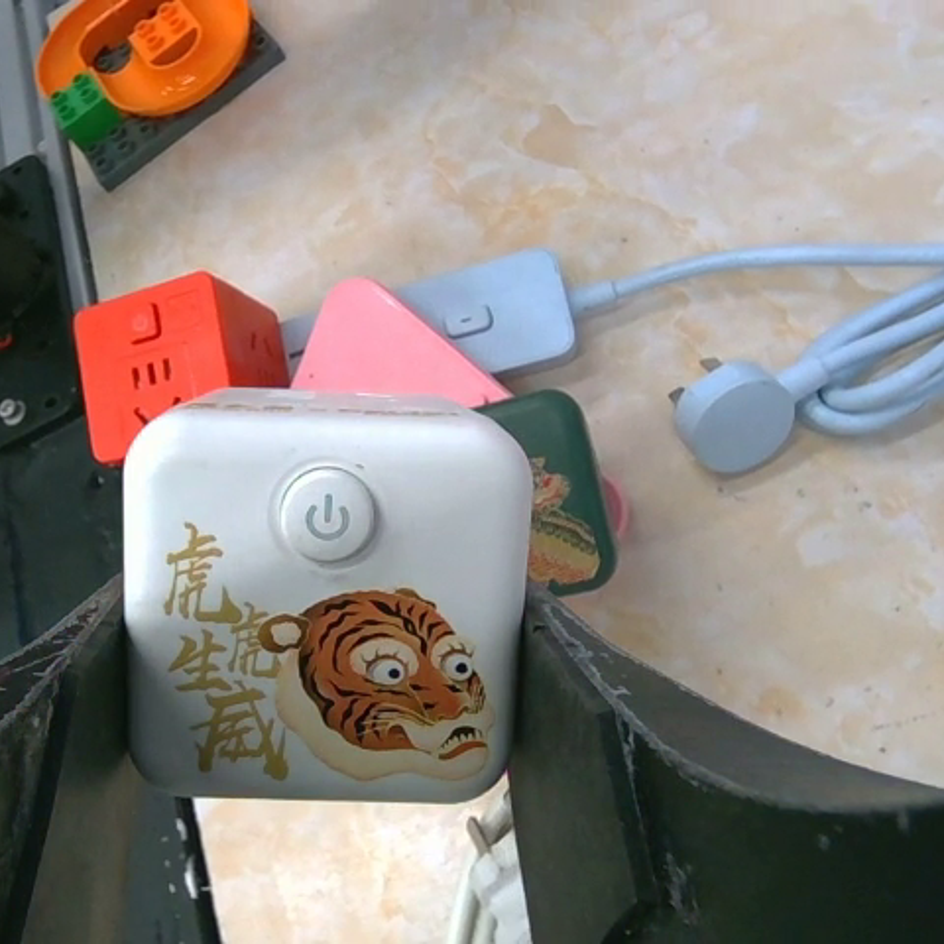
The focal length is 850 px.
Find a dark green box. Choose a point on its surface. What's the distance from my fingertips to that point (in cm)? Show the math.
Where the fingertips would meet: at (331, 595), depth ≈ 14.9 cm
Dark green box: at (571, 555), depth ≈ 22.8 cm
Forward = object depth - fingertip depth = 22.8 - 14.9 = 7.9 cm
Right of the fingertips ≈ 6.2 cm
Down from the fingertips ≈ 0.0 cm
Distance = √(forward² + right² + down²) = √(7.9² + 6.2² + 0.0²) = 10.0 cm
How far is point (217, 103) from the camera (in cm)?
48.0
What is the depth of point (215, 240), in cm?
44.3
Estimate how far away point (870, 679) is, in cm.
26.3
